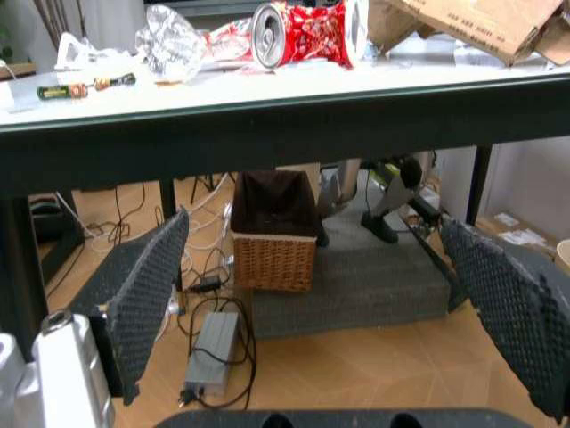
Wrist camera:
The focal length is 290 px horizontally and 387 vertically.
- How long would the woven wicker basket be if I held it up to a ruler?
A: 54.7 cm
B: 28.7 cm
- B: 28.7 cm
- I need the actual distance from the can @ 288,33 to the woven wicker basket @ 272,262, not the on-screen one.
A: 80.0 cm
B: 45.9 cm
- A: 80.0 cm
